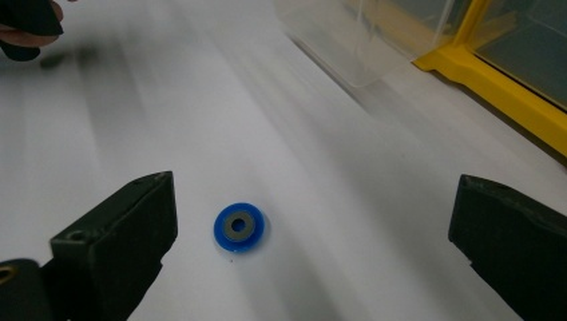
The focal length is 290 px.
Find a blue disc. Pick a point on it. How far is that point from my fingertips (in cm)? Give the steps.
Where the fingertips would meet: at (305, 182), depth: about 11.2 cm
Blue disc: at (238, 224), depth: about 17.0 cm
Ahead = object depth - fingertip depth = 17.0 - 11.2 = 5.8 cm
Right of the fingertips: about -3.5 cm
Down from the fingertips: about 2.9 cm
Distance = sqrt(ahead^2 + right^2 + down^2) = sqrt(5.8^2 + (-3.5)^2 + 2.9^2) = 7.4 cm
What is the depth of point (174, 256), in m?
0.168
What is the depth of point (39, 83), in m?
0.265
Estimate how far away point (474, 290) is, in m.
0.146
